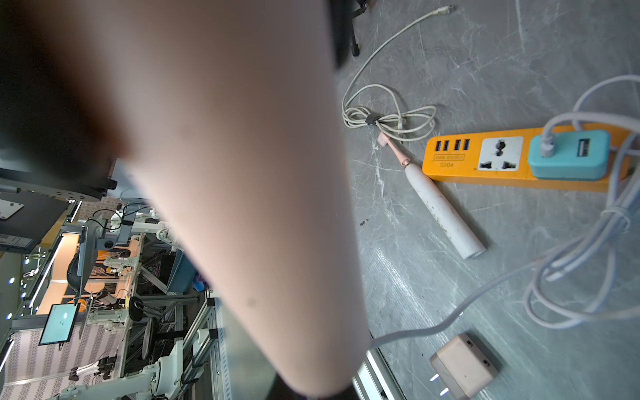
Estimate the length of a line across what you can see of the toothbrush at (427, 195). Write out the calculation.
Actual span ≈ 21.9 cm
Edges: (379, 134), (476, 256)
Span in the image = √((476 - 379)² + (256 - 134)²) = 156 px
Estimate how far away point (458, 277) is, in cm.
26.8
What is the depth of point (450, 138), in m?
0.279
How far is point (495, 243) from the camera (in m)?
0.248
